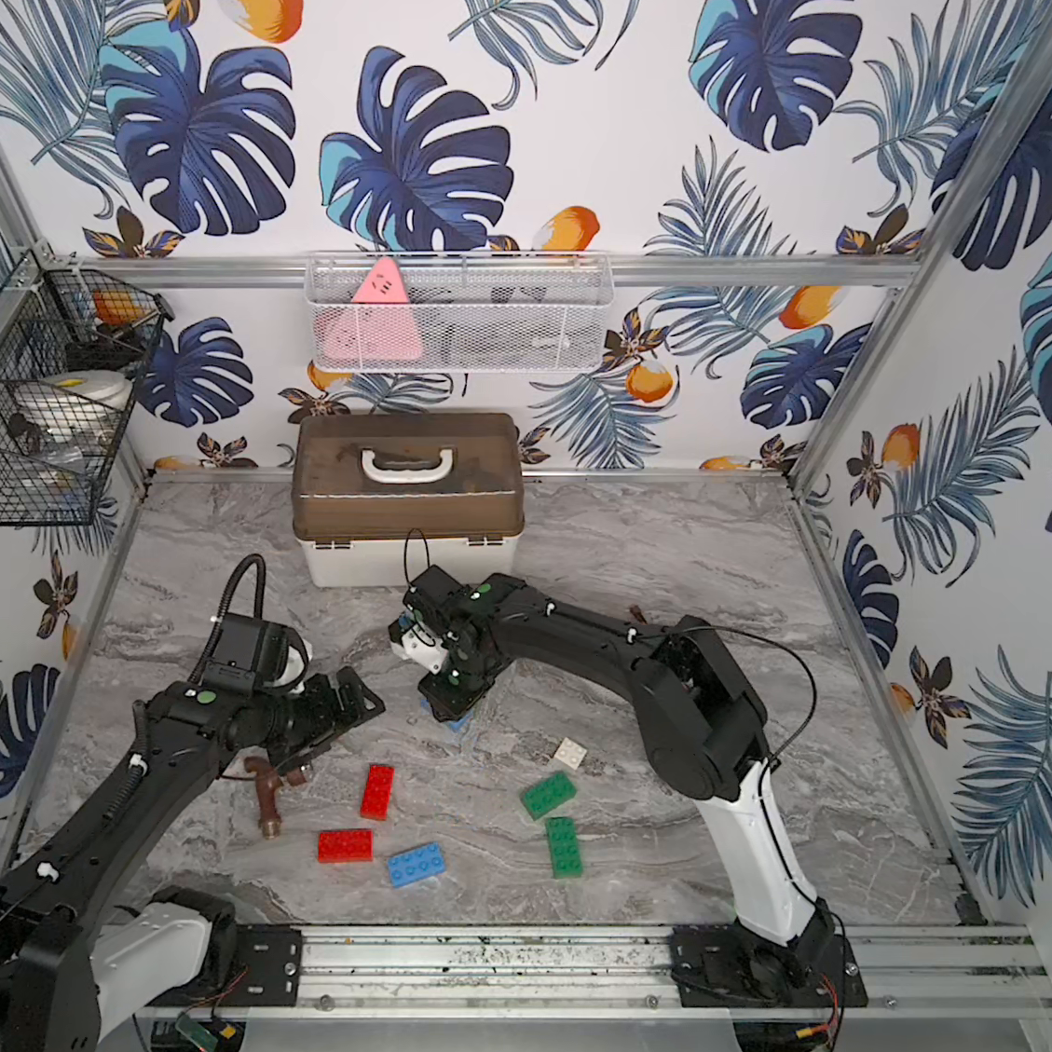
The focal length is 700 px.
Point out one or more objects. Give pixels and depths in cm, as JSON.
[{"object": "small white lego brick", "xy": [569, 752], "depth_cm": 90.4}, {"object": "red lego brick flat", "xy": [333, 843], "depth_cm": 83.2}, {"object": "red lego brick upright", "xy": [375, 797], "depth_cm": 86.7}, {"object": "brown lidded storage box", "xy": [362, 514], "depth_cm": 97.2}]
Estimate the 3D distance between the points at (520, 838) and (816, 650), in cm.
52.5
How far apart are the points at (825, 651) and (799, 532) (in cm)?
24.8
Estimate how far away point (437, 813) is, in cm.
87.1
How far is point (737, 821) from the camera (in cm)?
58.9
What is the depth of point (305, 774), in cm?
87.0
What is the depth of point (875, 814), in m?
0.87
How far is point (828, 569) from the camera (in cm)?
117.2
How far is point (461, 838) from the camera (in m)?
0.85
